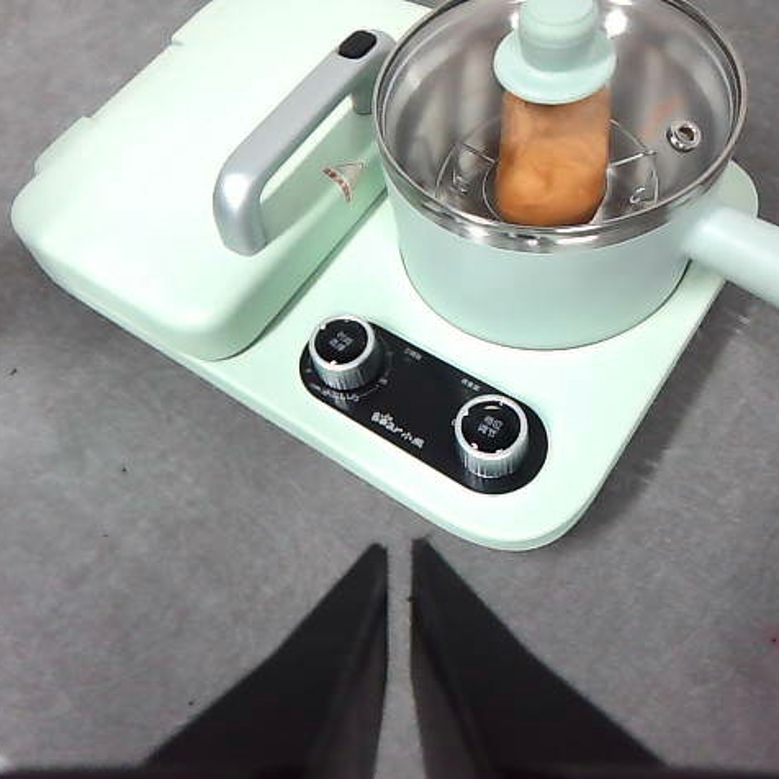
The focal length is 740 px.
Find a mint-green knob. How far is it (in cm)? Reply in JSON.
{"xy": [558, 56], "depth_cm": 29.1}
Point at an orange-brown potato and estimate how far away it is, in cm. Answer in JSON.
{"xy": [552, 146], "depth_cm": 31.7}
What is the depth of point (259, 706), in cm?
7.5
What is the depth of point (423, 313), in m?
0.385
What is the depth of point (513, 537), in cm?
32.7
